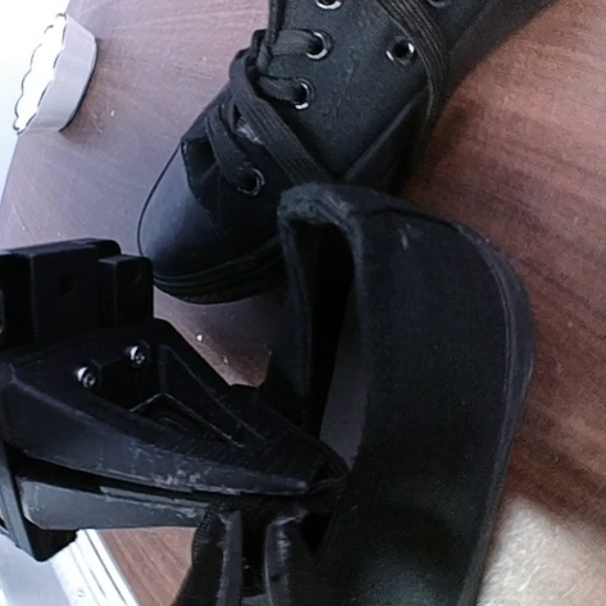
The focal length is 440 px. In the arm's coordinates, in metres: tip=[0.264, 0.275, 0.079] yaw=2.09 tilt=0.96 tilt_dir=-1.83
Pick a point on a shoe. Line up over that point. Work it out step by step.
Shoe: pixel (337, 92)
Going straight down, the gripper lands at: (389, 476)
Gap right in the picture ~ 0.018 m (measured parallel to the ground, though from here the point appears left of the landing spot)
Gap up in the picture ~ 0.115 m
Picture right, in the arm's axes = (cos(yaw), sin(yaw)) = (cos(2.09), sin(2.09)) = (-0.496, 0.868)
Picture up, in the arm's axes = (-sin(yaw), cos(yaw)) = (-0.868, -0.496)
Move = gap right * picture right + gap up * picture up = 0.018 * (-0.496, 0.868) + 0.115 * (-0.868, -0.496) = (-0.109, -0.041) m
Target = tip + move = (0.264, 0.275) + (-0.109, -0.041) = (0.155, 0.234) m
Length of the move = sqrt((-0.109)**2 + (-0.041)**2) = 0.116 m
Lined up already (within 0.02 m)? 0.116 >= 0.02, so no
